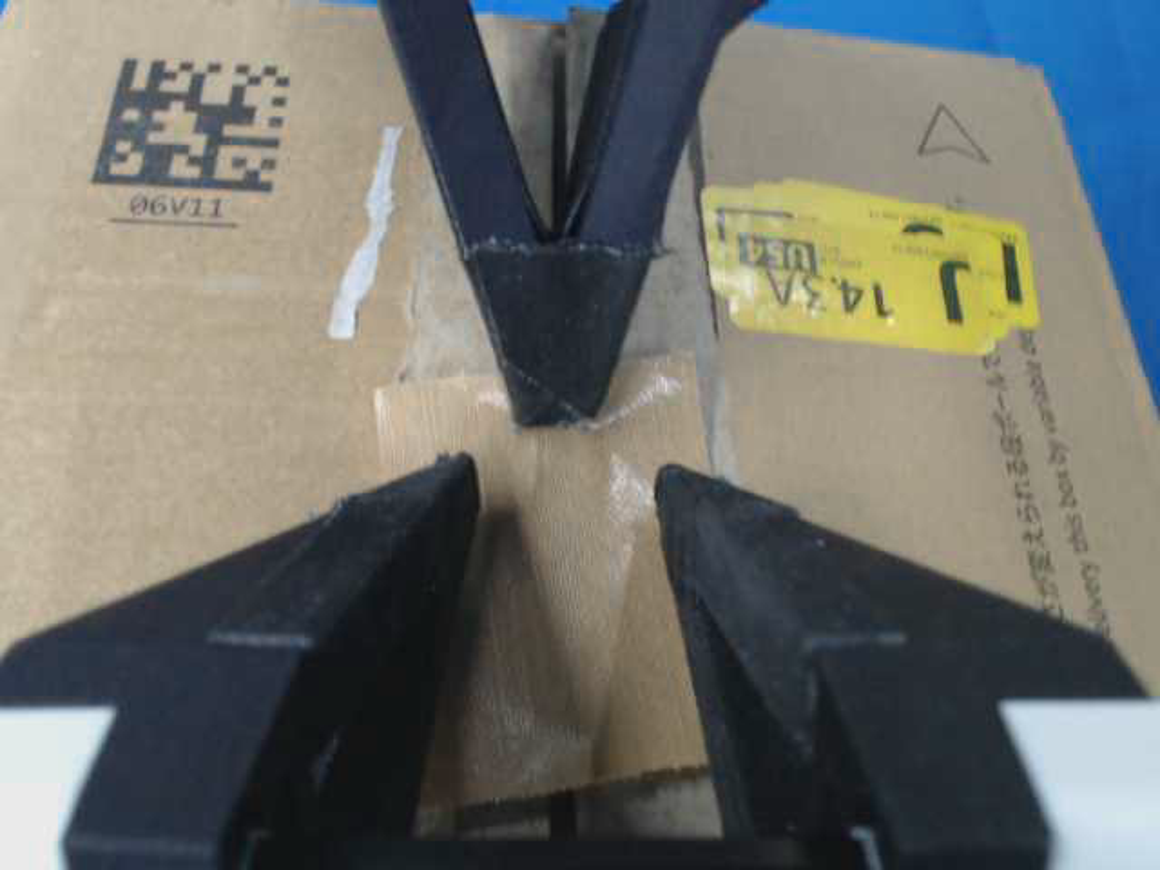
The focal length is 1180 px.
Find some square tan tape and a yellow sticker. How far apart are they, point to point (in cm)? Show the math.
Square tan tape: at (546, 617), depth ≈ 16.0 cm
Yellow sticker: at (869, 272), depth ≈ 20.6 cm
Gap across the image ≈ 7.7 cm
Depth gap = 20.6 − 16.0 = 4.6 cm
Straight-line distance = √(gap across the image² + depth gap²) = √(7.7² + 4.6²) = 9.0 cm
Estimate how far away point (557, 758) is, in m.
0.15
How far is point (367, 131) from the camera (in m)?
0.21
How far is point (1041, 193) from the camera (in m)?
0.22
